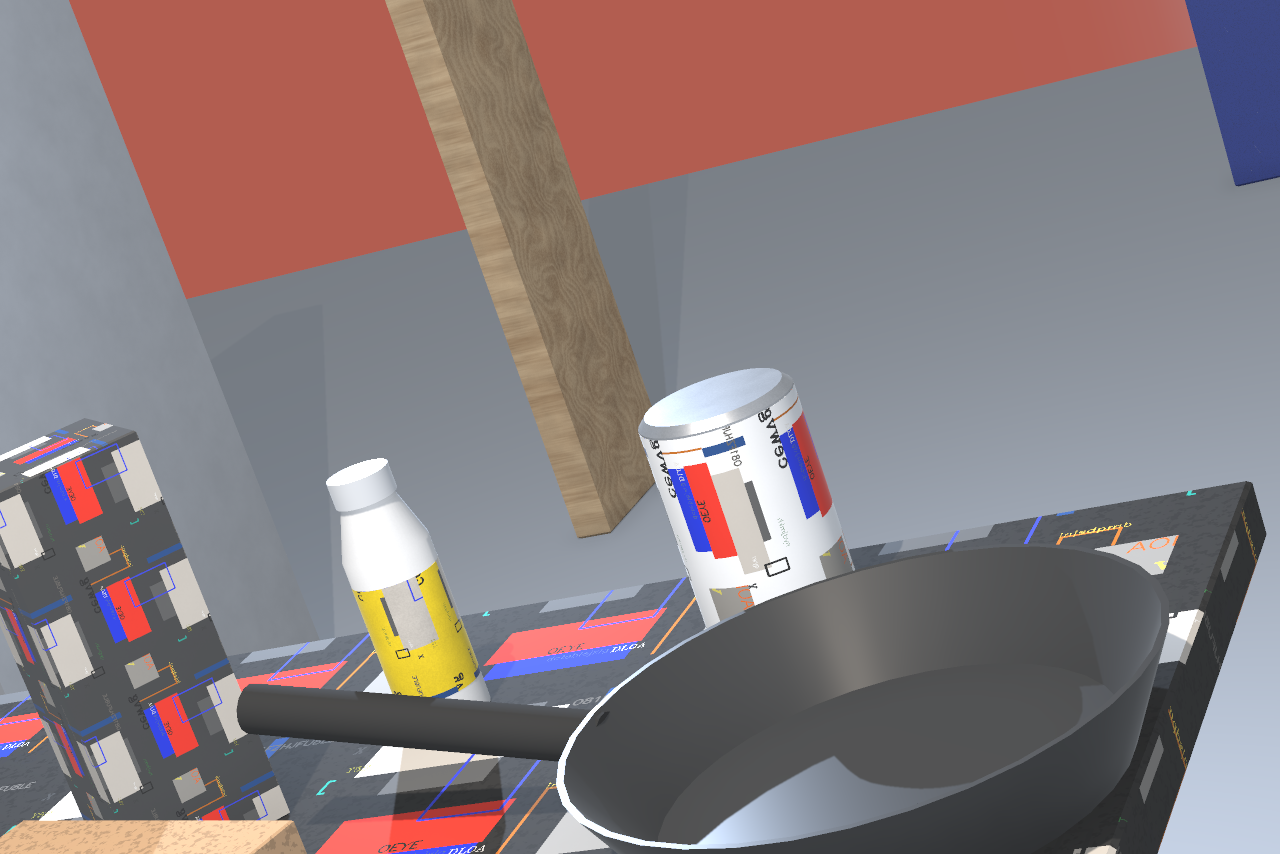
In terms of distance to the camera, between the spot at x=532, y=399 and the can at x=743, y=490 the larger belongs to the spot at x=532, y=399.
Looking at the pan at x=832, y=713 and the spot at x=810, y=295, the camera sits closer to the pan at x=832, y=713.
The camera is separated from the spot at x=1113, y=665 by 980 mm.
